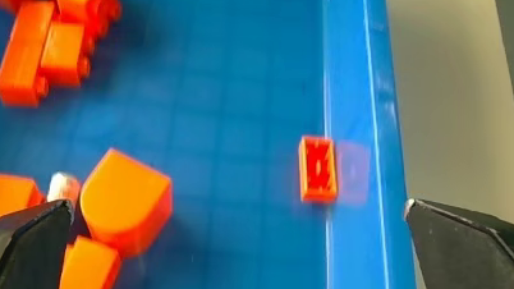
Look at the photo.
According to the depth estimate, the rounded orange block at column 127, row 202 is 19.4 cm from the camera.
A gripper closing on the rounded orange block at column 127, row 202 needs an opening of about 3.6 cm.
